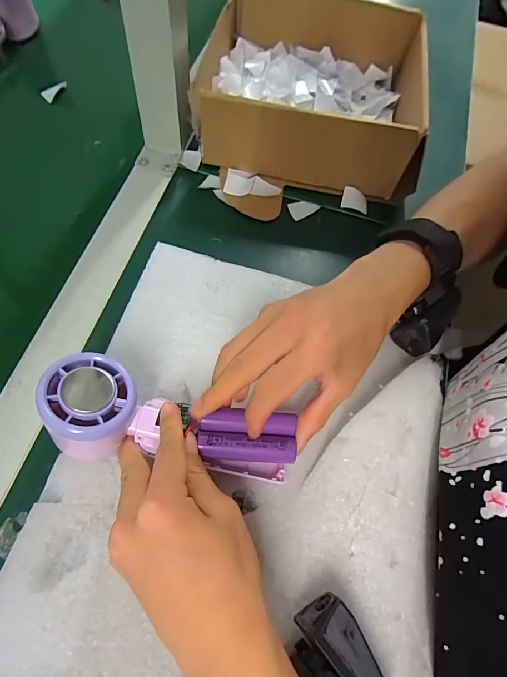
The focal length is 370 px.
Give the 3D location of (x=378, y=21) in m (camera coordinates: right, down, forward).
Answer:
(0.138, -0.342, 0.471)

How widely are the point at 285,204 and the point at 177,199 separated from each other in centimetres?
10.9

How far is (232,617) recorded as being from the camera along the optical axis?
0.157 m

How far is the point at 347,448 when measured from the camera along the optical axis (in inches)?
10.11

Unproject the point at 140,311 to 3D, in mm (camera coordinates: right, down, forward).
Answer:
(-93, -20, 309)

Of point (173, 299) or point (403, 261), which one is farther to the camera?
point (173, 299)

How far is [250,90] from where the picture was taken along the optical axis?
0.425m

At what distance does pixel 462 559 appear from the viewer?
197 millimetres

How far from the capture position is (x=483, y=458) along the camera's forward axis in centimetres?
21.0

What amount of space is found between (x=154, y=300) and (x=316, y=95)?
0.976 ft

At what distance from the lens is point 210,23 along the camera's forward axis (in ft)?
3.787

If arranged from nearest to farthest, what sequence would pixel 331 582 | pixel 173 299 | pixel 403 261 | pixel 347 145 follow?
pixel 331 582, pixel 403 261, pixel 173 299, pixel 347 145

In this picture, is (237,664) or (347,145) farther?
(347,145)

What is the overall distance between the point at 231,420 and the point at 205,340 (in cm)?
8.4

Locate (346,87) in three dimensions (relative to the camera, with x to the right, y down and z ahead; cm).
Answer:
(10.5, -27.9, 47.2)

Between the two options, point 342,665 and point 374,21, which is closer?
point 342,665

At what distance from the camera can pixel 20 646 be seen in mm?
188

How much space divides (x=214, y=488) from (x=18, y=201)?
51.7cm

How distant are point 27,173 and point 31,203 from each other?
3.9 centimetres

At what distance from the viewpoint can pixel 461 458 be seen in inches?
9.02

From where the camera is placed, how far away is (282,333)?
8.73 inches

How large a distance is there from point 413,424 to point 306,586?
137mm

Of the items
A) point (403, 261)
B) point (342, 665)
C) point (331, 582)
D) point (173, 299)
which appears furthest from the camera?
point (173, 299)
